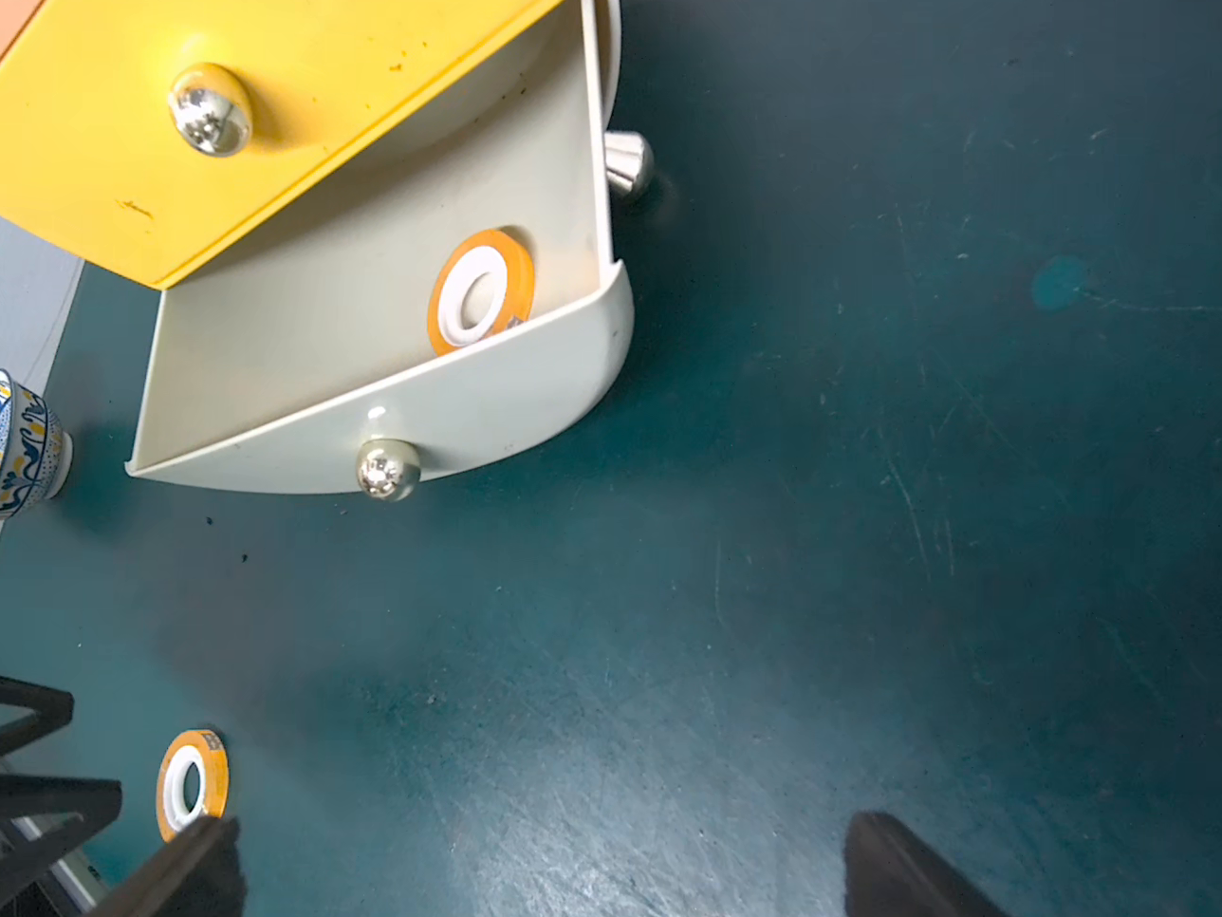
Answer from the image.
Check whether the silver knob at (x=207, y=97) measures more than 5 cm from side to side. -> nope
What's the range from the camera to the yellow drawer, in centimeters? -> 18.3
how far is the silver knob at (x=207, y=97) from the yellow drawer at (x=346, y=29) in real life
(Unit: centimeters) -> 4.5
